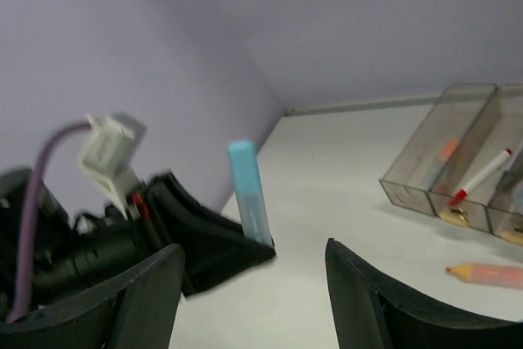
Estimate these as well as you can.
Is it wrong to say the blue cap at (x=243, y=163) isn't to the right of the orange marker at (x=511, y=277)?
no

If a laser pointer's dot moved from the orange marker at (x=511, y=277) to the blue cap at (x=243, y=163) on a screen displaying this picture, would it travel left or right?
left

